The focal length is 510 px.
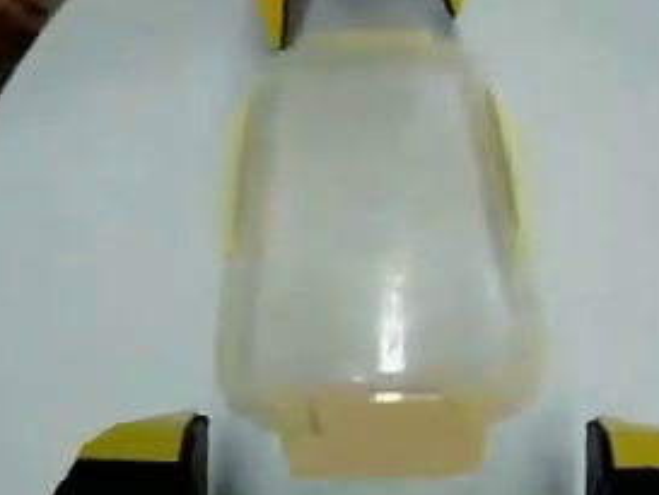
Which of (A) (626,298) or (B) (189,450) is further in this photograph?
(A) (626,298)

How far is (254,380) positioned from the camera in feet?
0.550

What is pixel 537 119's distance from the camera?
0.711 feet

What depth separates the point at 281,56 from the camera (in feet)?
0.829

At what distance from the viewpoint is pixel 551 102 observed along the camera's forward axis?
22.2cm

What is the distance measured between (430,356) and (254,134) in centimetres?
12.4

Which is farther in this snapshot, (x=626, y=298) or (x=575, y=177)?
(x=575, y=177)

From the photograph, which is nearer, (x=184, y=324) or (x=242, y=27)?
(x=184, y=324)

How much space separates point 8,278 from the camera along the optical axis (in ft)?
0.642

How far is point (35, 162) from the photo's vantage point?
229mm

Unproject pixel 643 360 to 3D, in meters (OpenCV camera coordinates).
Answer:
(0.110, 0.044, 0.156)

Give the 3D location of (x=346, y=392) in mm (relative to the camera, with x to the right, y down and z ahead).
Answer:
(5, 47, 162)

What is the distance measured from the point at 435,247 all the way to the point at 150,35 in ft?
0.699

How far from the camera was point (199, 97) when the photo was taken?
241mm

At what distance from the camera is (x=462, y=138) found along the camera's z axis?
213 mm

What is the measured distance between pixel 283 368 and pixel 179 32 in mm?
209

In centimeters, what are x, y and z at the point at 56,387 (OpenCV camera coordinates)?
(-10.4, 5.5, 17.0)

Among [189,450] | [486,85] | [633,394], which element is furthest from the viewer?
[486,85]

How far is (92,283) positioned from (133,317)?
26mm

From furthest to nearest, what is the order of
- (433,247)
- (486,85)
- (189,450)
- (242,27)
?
(242,27) → (486,85) → (433,247) → (189,450)

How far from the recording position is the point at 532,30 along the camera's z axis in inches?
9.94

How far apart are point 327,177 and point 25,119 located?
0.601ft

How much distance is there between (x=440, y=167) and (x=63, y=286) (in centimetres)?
16.5
